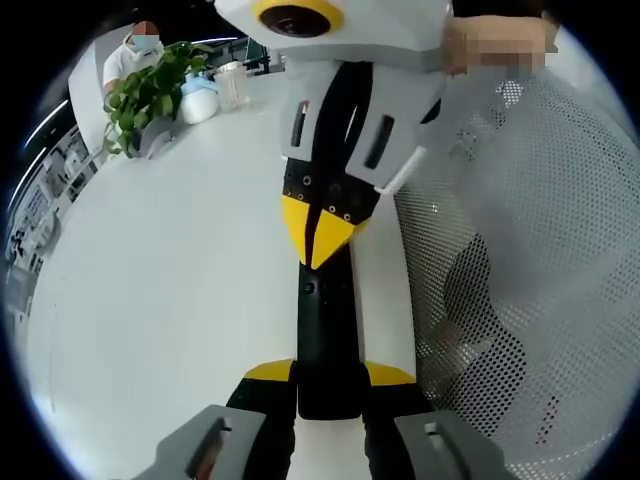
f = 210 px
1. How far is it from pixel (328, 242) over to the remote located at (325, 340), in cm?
Around 5.8cm.
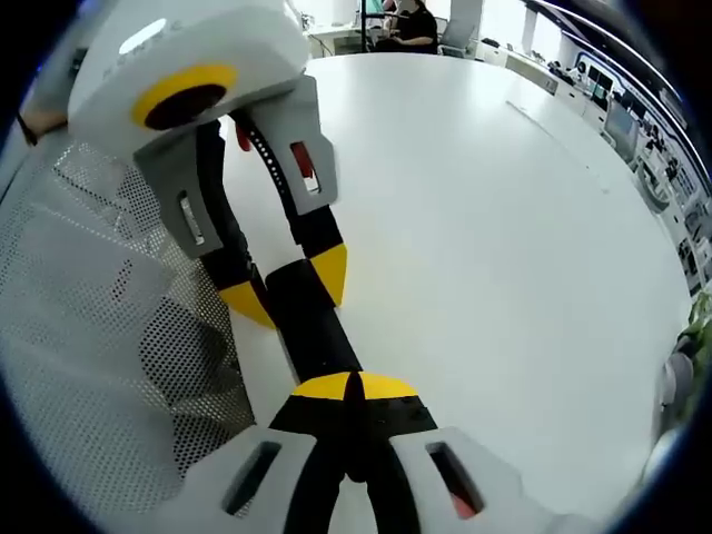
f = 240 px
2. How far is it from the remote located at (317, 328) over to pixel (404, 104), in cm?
Around 34.9cm.
